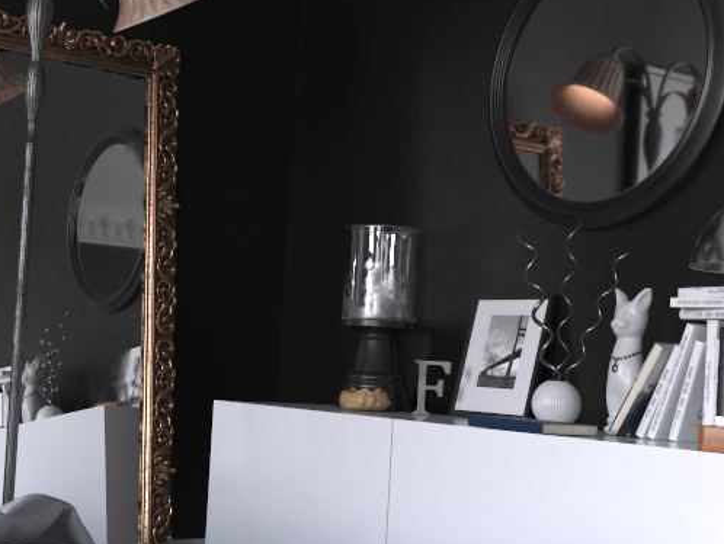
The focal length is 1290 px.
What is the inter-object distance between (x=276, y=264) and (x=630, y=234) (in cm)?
172

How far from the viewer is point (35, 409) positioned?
14.3 feet

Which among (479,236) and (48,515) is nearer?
(48,515)

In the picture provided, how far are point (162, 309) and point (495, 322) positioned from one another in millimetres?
1248

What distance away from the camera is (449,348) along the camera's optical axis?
4.44 m

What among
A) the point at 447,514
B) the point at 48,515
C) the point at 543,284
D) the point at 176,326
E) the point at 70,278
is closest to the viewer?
the point at 48,515

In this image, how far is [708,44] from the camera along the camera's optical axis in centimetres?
370

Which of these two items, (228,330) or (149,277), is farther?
(228,330)

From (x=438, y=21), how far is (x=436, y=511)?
192 centimetres

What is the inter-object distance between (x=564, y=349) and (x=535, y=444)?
865 mm

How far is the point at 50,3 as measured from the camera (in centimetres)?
382

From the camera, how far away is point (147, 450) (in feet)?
15.1

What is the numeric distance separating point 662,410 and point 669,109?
948mm

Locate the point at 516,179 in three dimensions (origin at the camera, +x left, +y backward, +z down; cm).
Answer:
(-49, -420, -29)

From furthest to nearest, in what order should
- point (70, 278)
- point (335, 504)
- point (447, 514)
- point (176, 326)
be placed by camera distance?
1. point (176, 326)
2. point (70, 278)
3. point (335, 504)
4. point (447, 514)

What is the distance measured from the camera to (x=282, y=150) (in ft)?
17.1

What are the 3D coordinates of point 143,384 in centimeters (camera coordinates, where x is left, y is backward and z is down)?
(79, -462, 41)

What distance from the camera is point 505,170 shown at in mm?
4252

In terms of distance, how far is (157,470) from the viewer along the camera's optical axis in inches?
181

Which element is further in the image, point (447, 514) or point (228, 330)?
point (228, 330)

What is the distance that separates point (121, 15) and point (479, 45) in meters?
1.23

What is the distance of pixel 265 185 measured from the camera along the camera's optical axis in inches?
203

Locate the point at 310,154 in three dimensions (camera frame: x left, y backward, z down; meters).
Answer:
(0.21, -5.15, -0.46)
